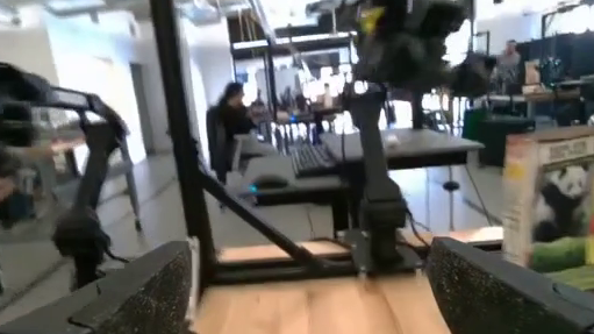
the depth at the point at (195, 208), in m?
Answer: It's 0.70 m away.
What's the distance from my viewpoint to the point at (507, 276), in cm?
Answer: About 8 cm from the camera.
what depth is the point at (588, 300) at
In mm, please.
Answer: Estimated at 68 mm.
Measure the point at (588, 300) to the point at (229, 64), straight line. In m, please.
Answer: That's roughly 5.40 m.
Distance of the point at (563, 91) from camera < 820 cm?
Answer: Yes
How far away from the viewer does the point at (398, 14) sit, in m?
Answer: Estimated at 0.52 m.
